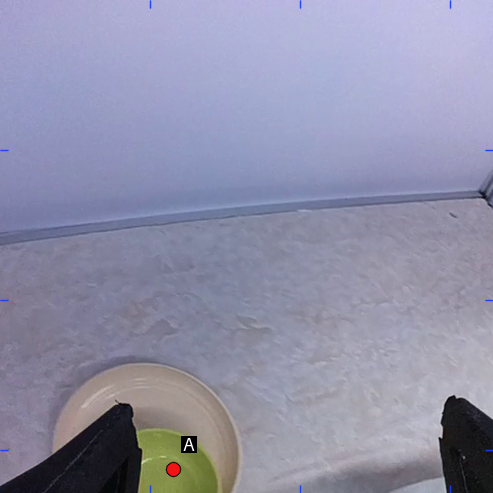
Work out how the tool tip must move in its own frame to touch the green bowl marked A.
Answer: I'd say 11.4 centimeters to the left, 25.3 centimeters down and 11.7 centimeters forward.
